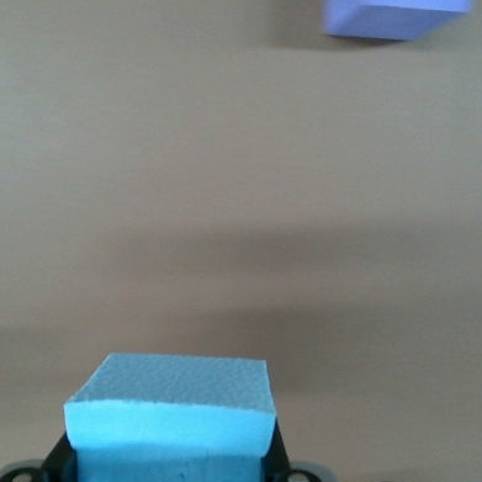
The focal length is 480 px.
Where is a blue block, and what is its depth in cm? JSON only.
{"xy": [170, 433], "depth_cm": 12.2}
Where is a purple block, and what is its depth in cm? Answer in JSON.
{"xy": [372, 1], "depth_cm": 25.0}
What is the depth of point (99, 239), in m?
0.315
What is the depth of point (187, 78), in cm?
30.2
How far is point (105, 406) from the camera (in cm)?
12.3
